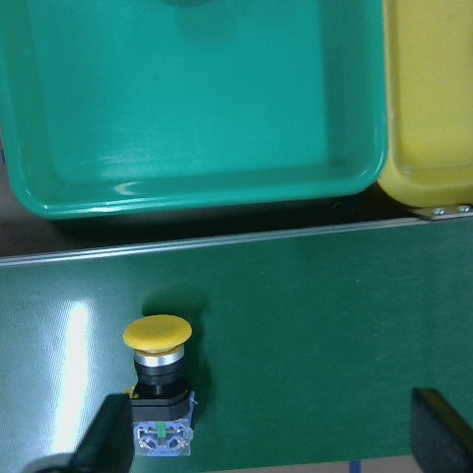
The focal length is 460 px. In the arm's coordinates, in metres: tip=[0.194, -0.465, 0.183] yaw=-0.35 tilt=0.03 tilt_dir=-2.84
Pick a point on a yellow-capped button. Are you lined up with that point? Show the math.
Yellow-capped button: pixel (155, 334)
Spot straight below the gripper: (258, 307)
Error right in the picture: about -0.059 m
Error up in the picture: about -0.010 m
Picture right, in the arm's axes = (cos(yaw), sin(yaw)) = (cos(-0.35), sin(-0.35)) = (0.939, -0.343)
Picture up, in the arm's axes = (-sin(yaw), cos(yaw)) = (0.343, 0.939)
Move = error right * picture right + error up * picture up = -0.059 * (0.939, -0.343) + (-0.010) * (0.343, 0.939) = (-0.059, 0.011) m
New position = tip + move = (0.194, -0.465) + (-0.059, 0.011) = (0.135, -0.454) m
Distance to move = sqrt((-0.059)^2 + 0.011^2) = 0.060 m
Lined up (within 0.02 m)? 0.060 >= 0.02, so no
